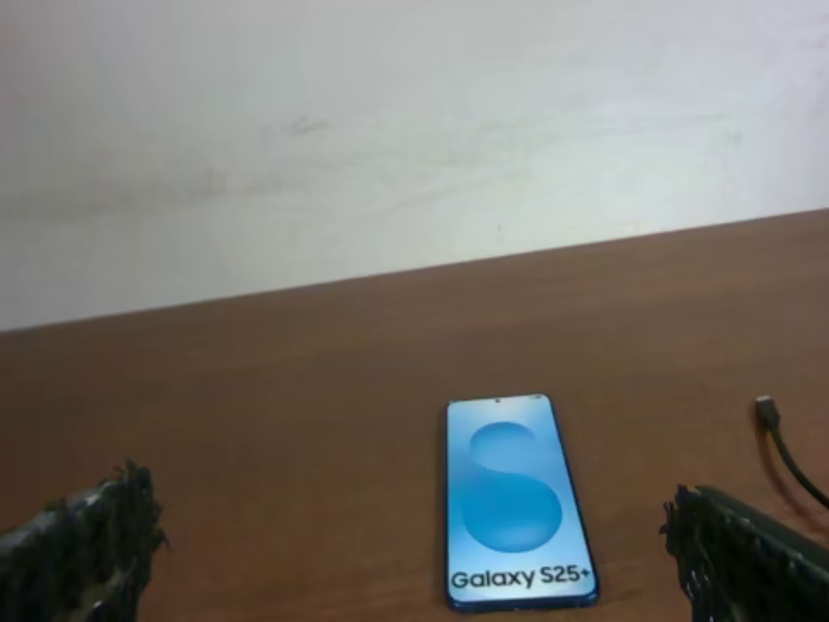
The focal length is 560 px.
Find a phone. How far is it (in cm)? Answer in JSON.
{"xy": [520, 567], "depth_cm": 28.2}
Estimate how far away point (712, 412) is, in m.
0.376
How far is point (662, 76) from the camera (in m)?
0.563
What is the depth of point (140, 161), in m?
0.551
